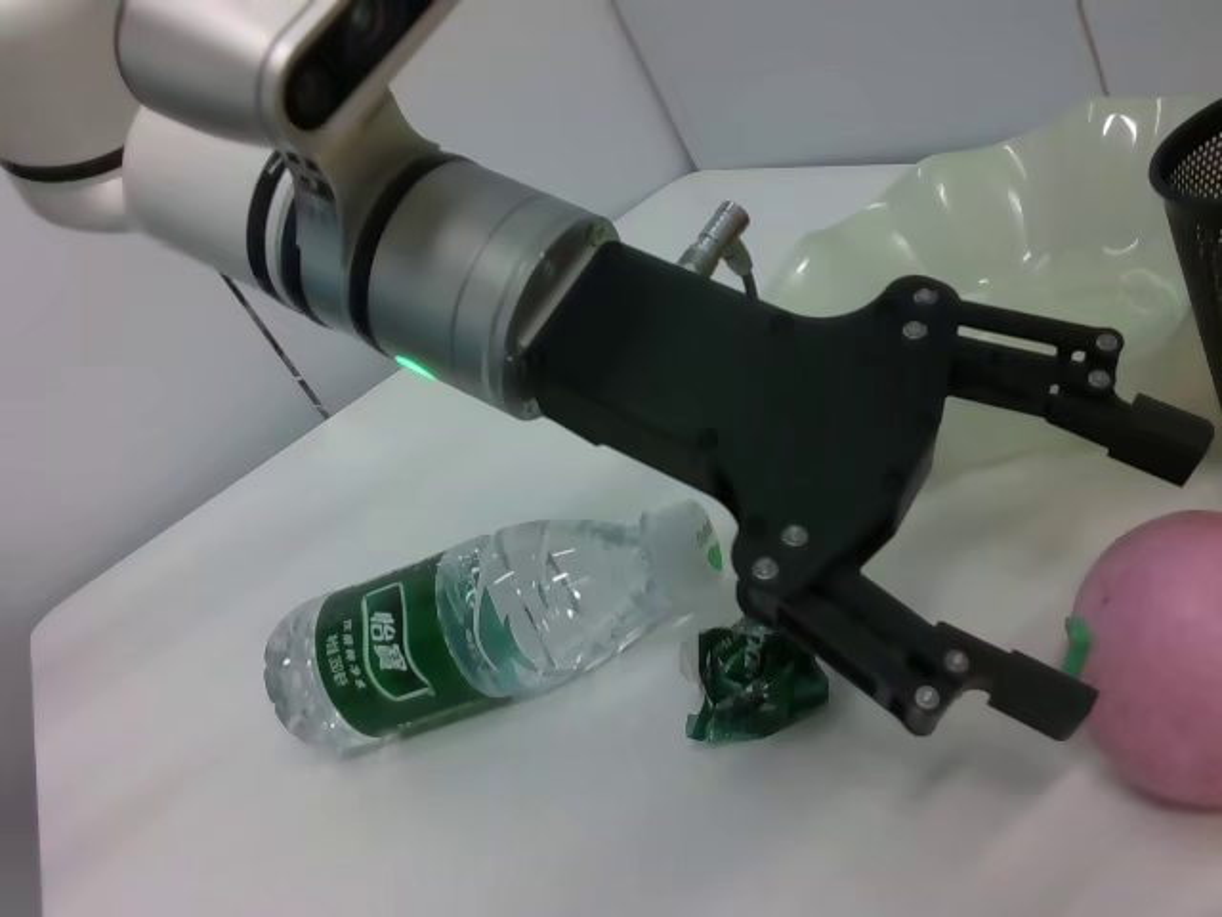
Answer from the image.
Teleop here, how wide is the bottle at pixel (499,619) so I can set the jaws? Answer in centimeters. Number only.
6.0

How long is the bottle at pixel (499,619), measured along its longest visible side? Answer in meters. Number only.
0.180

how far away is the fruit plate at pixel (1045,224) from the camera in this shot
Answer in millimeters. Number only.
505

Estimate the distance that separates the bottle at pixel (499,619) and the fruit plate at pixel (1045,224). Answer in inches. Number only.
11.5

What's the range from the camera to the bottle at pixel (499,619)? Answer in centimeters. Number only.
41.0

